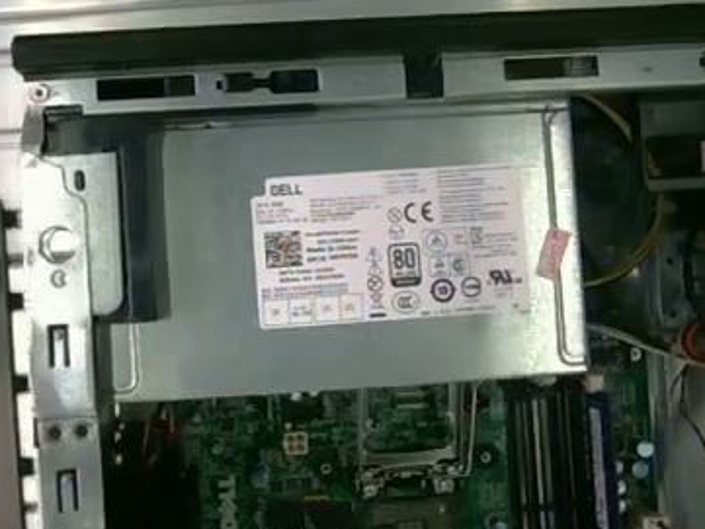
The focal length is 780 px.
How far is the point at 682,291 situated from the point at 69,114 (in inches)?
11.29

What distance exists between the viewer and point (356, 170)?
222 mm

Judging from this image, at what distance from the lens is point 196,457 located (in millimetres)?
352

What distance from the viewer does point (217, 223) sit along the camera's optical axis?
0.708ft

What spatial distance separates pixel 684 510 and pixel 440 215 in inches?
9.77

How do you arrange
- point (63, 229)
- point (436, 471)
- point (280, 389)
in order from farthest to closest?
point (436, 471) > point (280, 389) > point (63, 229)

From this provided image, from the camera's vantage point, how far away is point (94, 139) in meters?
0.202

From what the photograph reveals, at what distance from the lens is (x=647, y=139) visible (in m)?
0.239

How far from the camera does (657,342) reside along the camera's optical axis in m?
0.381

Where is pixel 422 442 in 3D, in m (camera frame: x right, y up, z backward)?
(0.031, -0.082, -0.368)

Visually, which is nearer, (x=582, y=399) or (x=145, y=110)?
(x=145, y=110)

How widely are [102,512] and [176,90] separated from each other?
114 millimetres

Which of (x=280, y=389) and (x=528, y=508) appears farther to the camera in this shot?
(x=528, y=508)

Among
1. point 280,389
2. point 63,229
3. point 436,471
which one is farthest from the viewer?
point 436,471

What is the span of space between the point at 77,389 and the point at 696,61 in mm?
193

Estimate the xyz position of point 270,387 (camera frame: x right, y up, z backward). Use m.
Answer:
(-0.023, -0.035, -0.219)

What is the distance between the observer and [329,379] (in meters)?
0.221

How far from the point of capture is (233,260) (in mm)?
217

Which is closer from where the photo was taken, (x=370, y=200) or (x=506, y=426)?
(x=370, y=200)

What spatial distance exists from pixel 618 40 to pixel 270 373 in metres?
0.134

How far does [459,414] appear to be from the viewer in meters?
0.368

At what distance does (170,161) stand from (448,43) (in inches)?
3.26

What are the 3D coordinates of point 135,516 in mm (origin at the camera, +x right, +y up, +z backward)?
(-64, -75, -226)
